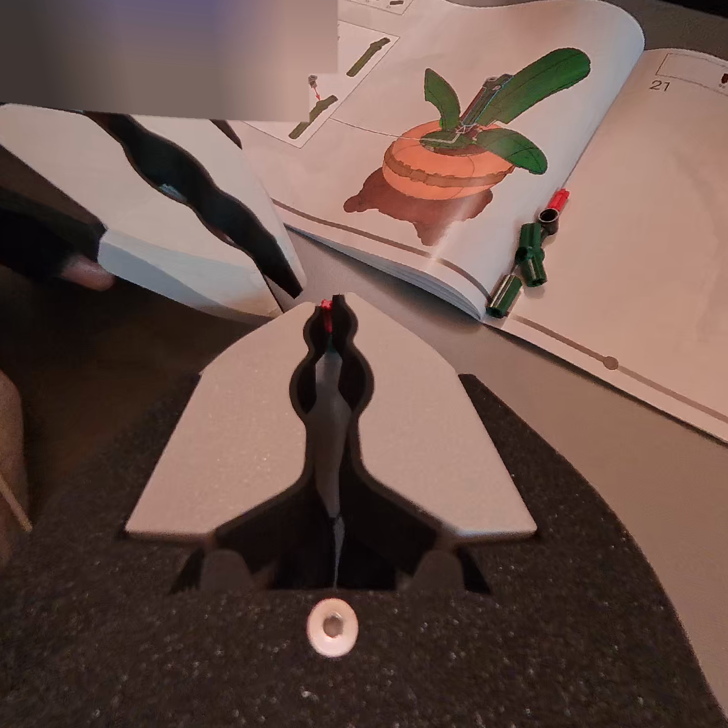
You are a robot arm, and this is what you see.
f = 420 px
[request] Which of these two is further from the camera: the surface at 420,289, the surface at 621,495?
[reply] surface at 420,289
[request] Tell me: the surface at 85,534 or the surface at 590,435, which is nearer the camera?
[reply] surface at 85,534
[request] For the surface at 235,423 and the surface at 364,160, which is farther from the camera?
[reply] surface at 364,160
[request] distance from the surface at 364,160 to the surface at 371,69? Use m. A rough figure will do.
[reply] 0.07
[request] In this picture, how far from the camera is the surface at 371,69? Use m. A rough figure will do.
[reply] 0.22
[request] how far apart the surface at 235,423 and the surface at 590,435
Use m. A rough figure will do.
[reply] 0.12
